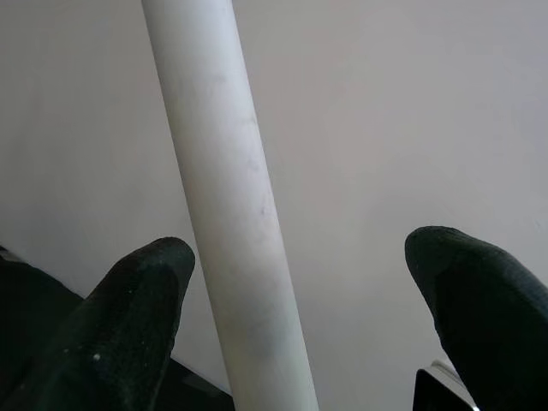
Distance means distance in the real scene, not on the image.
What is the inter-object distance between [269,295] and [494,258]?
62mm

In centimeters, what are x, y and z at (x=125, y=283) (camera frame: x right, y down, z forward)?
(-3.0, 1.6, 6.9)

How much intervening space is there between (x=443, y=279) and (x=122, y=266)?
0.072 meters

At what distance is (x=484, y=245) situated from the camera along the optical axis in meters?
0.078

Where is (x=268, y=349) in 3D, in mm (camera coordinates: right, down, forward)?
(-2, 45, 109)

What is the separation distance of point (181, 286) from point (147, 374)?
1.01 inches

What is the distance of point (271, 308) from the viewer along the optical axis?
108 mm

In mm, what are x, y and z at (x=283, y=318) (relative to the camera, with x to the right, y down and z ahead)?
(2, 36, 111)

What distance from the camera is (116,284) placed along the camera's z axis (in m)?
0.070

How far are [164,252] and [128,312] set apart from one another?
0.022 meters

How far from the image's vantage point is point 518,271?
6.8 centimetres

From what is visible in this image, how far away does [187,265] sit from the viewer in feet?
0.308

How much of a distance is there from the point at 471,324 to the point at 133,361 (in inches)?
2.60

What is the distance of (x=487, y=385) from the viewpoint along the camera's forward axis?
6.7cm

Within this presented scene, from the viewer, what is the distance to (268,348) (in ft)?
0.357

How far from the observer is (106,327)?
0.060 meters

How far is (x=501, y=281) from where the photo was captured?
0.220 feet
